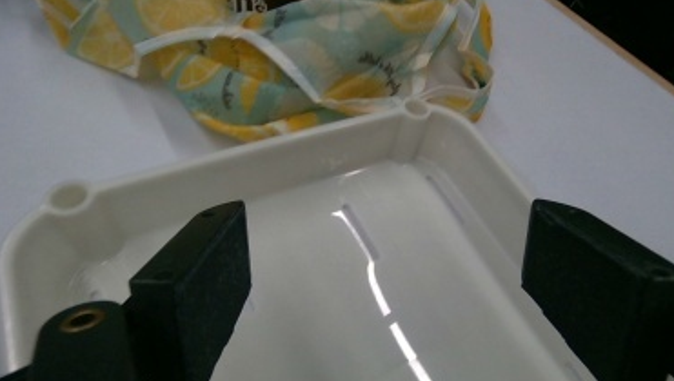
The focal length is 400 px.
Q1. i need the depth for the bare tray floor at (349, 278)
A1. 18.9 cm

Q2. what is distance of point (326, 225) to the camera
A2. 20.4 cm

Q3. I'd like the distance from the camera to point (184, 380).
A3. 6.8 cm

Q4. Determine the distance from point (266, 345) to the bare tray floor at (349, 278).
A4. 4.8 cm

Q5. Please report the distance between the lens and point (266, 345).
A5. 16.6 cm

